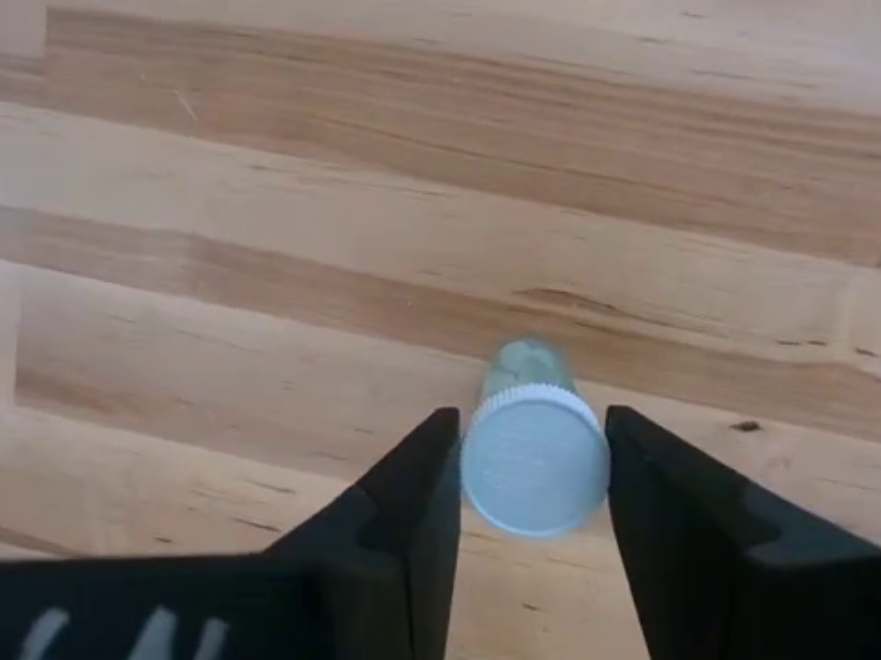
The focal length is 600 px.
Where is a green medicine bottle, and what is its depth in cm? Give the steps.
Position in the image: (531, 450)
Edges: (463, 438), (604, 438)
Span in the image = 604 - 463 = 141 px
Actual span ≈ 2.2 cm
Distance from the camera = focal length * actual span / span in the image = 600 * 2.2 / 141 = 9.4 cm
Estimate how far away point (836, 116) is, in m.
0.148
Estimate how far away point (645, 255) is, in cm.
15.7
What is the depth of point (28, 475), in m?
0.181
